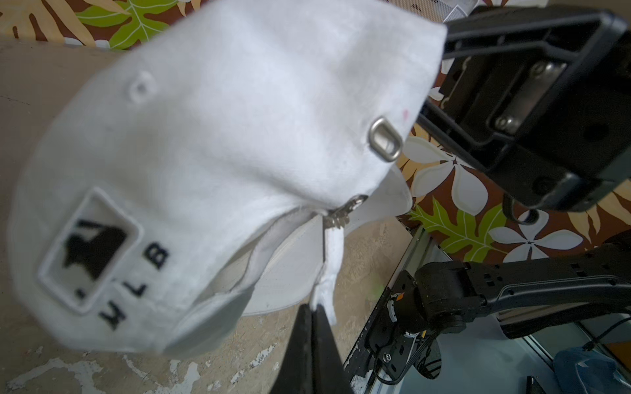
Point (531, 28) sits 8 cm from the camera.
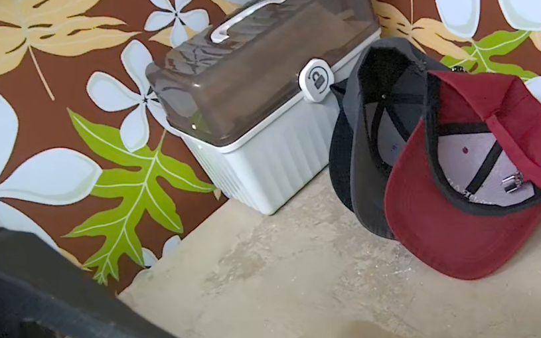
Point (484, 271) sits 43 cm from the camera.
